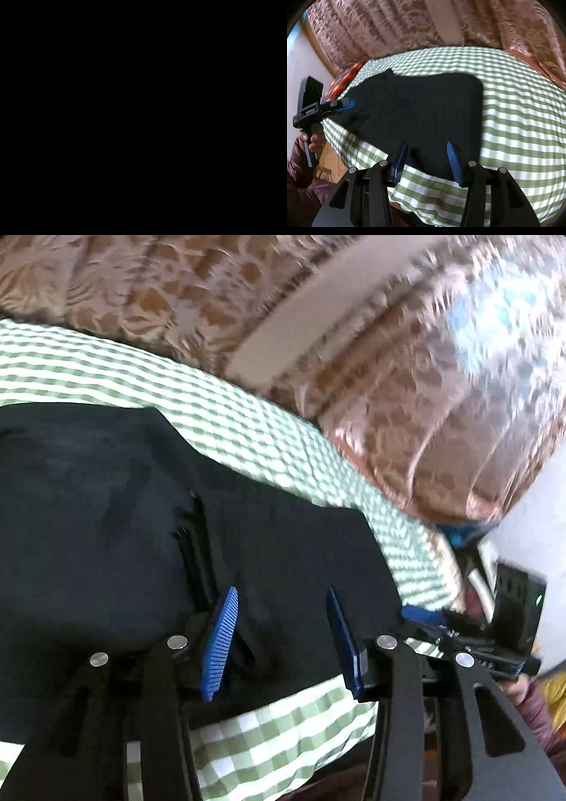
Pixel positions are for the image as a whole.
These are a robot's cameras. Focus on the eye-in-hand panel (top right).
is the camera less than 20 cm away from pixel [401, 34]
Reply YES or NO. NO
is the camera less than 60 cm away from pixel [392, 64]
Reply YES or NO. YES
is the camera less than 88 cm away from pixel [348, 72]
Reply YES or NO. YES
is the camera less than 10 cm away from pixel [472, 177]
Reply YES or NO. YES
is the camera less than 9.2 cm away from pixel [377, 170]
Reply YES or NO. YES
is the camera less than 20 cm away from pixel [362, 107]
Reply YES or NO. NO
